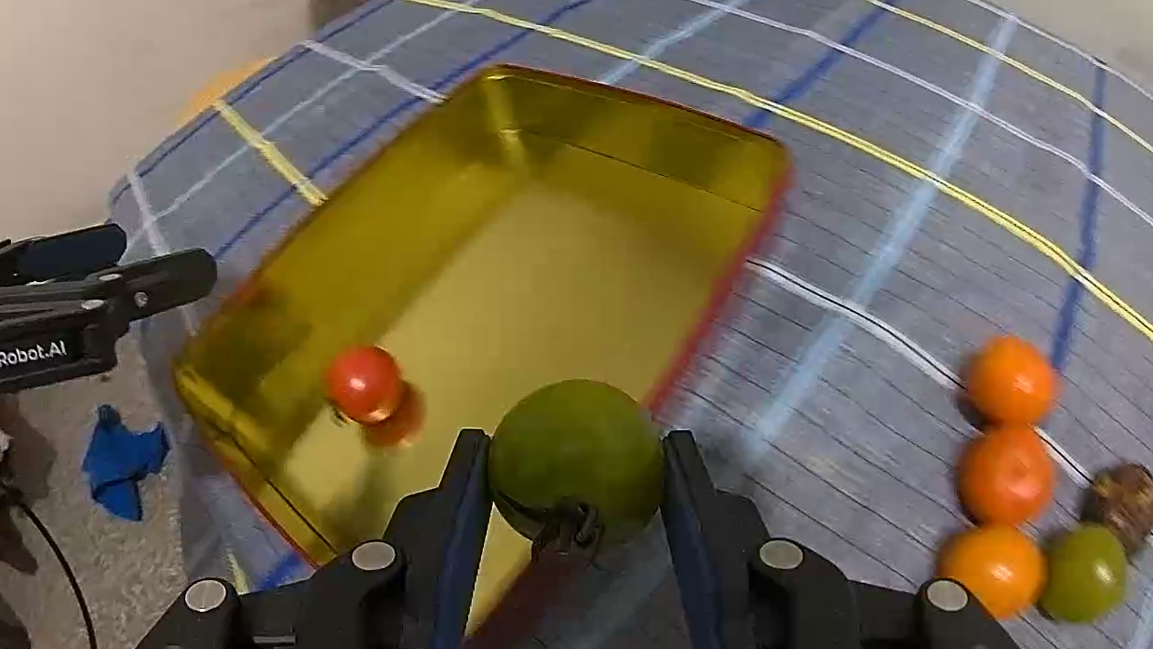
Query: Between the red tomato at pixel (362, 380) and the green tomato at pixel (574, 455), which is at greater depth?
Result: the red tomato
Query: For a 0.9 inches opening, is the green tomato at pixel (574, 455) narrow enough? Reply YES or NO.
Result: NO
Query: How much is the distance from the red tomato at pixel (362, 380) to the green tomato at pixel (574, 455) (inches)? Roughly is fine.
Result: 5 inches
